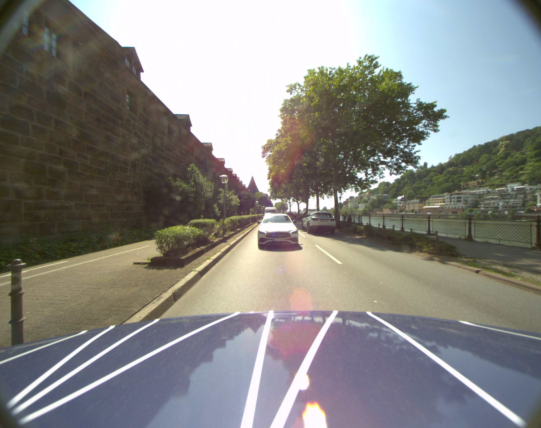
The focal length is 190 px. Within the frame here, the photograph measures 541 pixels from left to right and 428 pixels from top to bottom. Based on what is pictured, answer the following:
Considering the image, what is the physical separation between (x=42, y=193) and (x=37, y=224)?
1037 mm

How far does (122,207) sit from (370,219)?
67.1 ft

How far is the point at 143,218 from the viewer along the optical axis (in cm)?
1149

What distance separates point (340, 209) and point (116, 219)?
24.9m

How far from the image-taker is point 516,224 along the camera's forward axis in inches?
307

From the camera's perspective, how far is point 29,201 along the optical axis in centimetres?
600

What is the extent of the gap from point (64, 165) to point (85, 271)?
201 inches

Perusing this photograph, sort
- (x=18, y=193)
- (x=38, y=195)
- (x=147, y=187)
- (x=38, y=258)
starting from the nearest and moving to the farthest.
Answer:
(x=38, y=258) < (x=18, y=193) < (x=38, y=195) < (x=147, y=187)

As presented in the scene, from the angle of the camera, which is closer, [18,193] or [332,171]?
[18,193]

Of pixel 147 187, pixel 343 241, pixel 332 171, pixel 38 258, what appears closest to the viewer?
pixel 38 258

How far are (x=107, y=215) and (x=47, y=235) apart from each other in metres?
2.55

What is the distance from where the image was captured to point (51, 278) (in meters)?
4.19

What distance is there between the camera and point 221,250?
743 cm

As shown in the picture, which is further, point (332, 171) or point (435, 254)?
point (332, 171)

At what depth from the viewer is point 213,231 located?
7.90 metres

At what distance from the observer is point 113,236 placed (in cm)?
808

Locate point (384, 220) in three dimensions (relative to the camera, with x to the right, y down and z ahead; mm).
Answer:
(10224, 401, 17163)

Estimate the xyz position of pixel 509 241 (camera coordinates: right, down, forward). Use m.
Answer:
(10.07, 1.09, 8.04)

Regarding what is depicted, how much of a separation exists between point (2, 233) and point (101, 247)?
7.29 feet

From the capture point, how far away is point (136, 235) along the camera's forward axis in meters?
9.12

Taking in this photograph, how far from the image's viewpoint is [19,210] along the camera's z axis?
19.0 ft

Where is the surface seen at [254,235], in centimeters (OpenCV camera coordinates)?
(-119, 139, 1333)

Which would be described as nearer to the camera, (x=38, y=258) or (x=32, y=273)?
(x=32, y=273)
